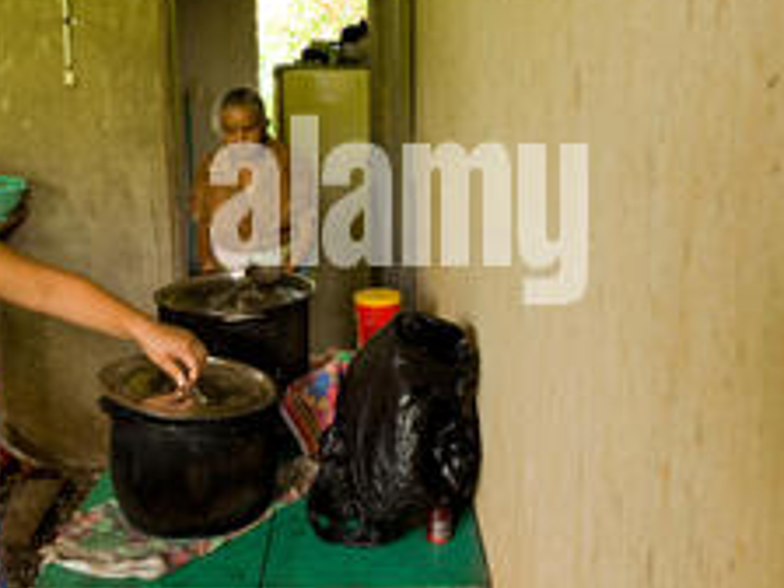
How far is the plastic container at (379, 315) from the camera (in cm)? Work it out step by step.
Opposite edges: (362, 288), (362, 346)
Real size ≈ 19.3 cm
Apparent size = 346 - 288 = 58 px
Focal length ≈ 980 px
Depth = focal length · real size / apparent size = 980 · 19.3 / 58 = 326.1 cm
